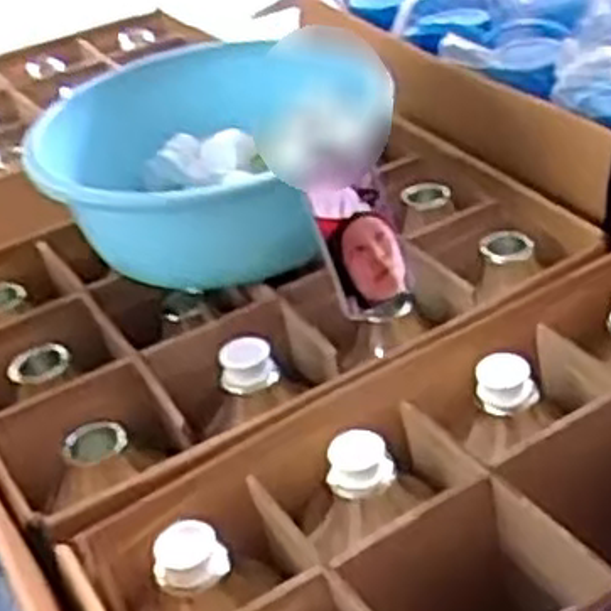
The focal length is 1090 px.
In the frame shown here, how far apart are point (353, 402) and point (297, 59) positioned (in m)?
0.476

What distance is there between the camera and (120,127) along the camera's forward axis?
4.071 ft

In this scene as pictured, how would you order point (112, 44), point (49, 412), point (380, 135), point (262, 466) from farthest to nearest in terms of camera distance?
point (112, 44)
point (380, 135)
point (49, 412)
point (262, 466)

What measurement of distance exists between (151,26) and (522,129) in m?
0.888

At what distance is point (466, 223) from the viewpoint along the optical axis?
1.149m

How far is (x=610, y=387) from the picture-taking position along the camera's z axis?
2.954ft

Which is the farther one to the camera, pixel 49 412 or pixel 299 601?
pixel 49 412

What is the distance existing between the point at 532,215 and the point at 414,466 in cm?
36.3

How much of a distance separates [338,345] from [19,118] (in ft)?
2.728

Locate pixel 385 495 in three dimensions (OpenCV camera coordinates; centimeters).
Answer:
(6.4, 14.9, 85.6)

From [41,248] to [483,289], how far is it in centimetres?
48.9

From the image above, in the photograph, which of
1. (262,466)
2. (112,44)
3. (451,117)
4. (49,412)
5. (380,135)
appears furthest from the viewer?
(112,44)

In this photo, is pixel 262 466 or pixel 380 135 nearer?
pixel 262 466

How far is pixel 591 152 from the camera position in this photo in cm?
113.2

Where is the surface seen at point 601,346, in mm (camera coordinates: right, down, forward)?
(277, 39, 997)

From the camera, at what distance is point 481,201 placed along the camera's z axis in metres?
1.179

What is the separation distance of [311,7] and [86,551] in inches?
40.73

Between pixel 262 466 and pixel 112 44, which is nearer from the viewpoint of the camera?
pixel 262 466

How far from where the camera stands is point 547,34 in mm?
1276

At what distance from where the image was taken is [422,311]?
3.453 ft

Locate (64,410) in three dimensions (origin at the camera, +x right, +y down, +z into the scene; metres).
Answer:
(-0.214, 0.095, 1.014)

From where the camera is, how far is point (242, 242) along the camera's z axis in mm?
1052

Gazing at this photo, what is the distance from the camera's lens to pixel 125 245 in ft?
3.539
